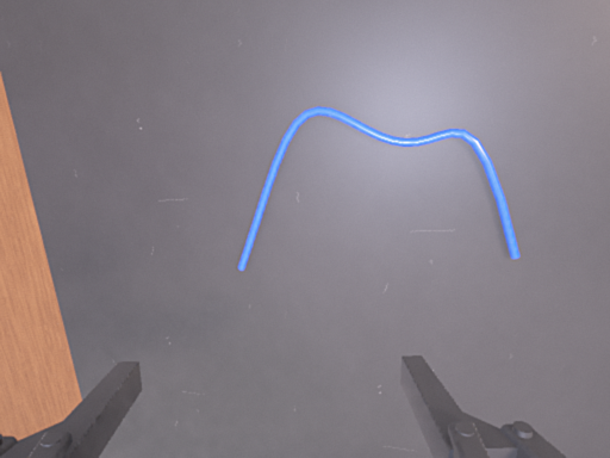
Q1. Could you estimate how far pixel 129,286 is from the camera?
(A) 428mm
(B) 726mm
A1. (A) 428mm

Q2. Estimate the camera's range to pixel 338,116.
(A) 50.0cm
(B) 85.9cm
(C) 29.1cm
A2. (C) 29.1cm

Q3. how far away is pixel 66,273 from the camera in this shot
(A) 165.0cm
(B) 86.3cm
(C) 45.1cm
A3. (C) 45.1cm

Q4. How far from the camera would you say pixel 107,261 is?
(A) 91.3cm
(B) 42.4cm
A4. (B) 42.4cm

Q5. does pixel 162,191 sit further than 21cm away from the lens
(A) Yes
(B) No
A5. (A) Yes

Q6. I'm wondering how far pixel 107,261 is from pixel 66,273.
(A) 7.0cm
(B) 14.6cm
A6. (A) 7.0cm

